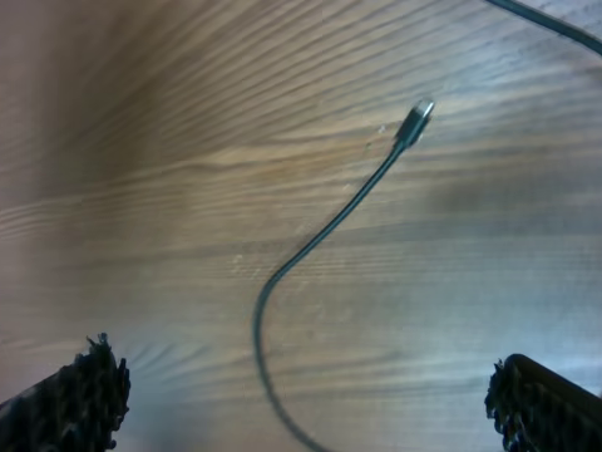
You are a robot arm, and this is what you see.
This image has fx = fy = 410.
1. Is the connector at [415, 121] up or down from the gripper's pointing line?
Up
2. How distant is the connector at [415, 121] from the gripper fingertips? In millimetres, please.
About 181 mm
